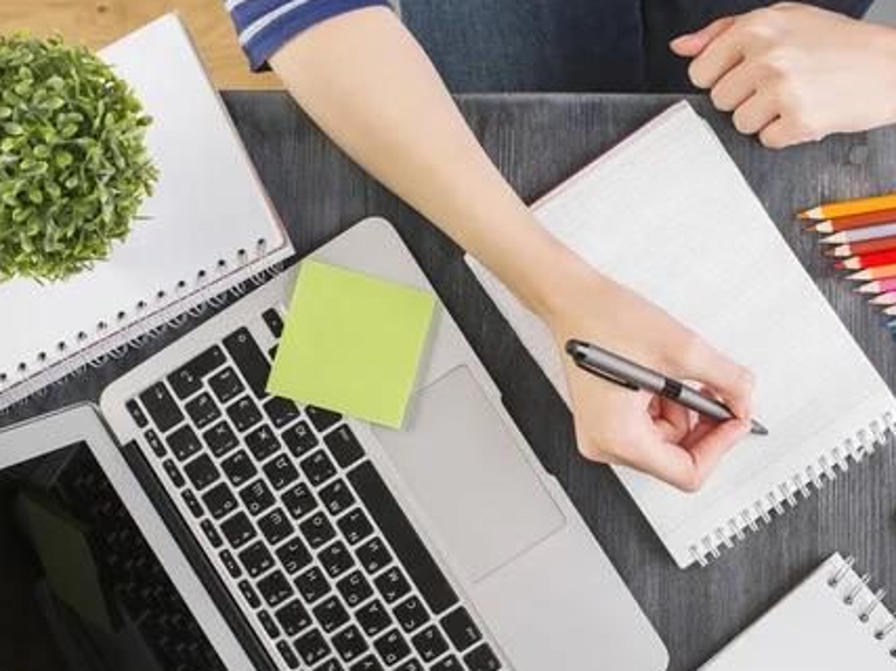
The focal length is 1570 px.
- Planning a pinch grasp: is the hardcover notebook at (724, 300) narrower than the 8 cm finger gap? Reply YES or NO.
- NO
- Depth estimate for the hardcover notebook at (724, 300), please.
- 86.1 cm
